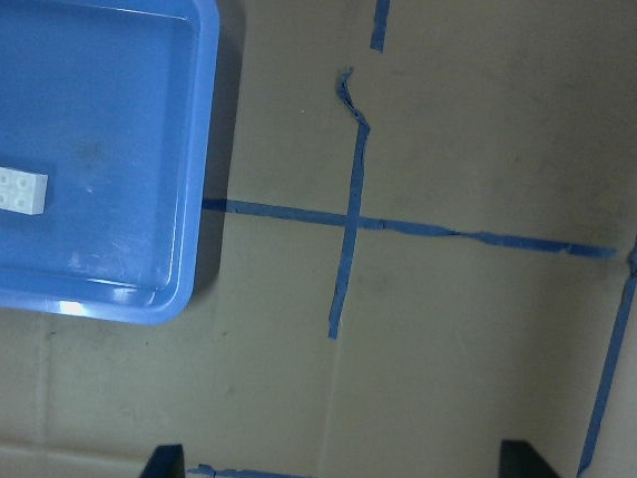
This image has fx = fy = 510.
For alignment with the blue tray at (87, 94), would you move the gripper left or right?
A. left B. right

A

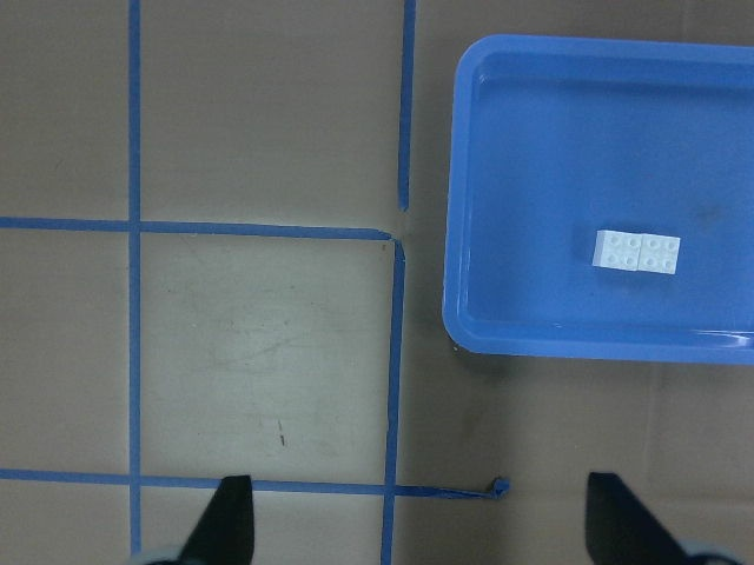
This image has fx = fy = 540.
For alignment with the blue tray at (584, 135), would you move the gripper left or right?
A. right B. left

A

